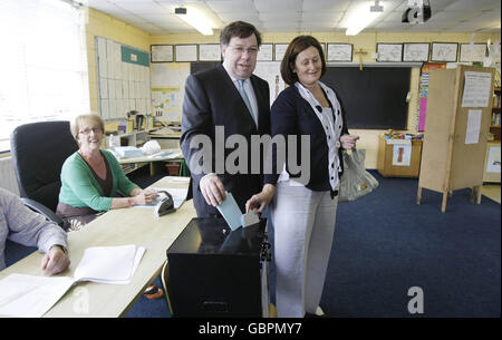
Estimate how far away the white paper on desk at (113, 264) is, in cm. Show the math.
Edges: (73, 276), (145, 249)
True span ≈ 26.2 cm
Apparent span = √((145 - 73)² + (276 - 249)²) = 77 px
Focal length ≈ 350 px
Depth = focal length × true span / apparent span = 350 × 26.2 / 77 = 119.1 cm
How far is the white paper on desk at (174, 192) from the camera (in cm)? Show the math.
Edges: (136, 206), (187, 189)
True span ≈ 31.0 cm
Apparent span = √((187 - 136)² + (206 - 189)²) = 54 px
Depth = focal length × true span / apparent span = 350 × 31.0 / 54 = 200.9 cm
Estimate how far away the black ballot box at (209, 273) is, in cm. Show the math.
Edges: (162, 271), (268, 271)
True span ≈ 28.6 cm
Apparent span = 268 - 162 = 106 px
Depth = focal length × true span / apparent span = 350 × 28.6 / 106 = 94.4 cm
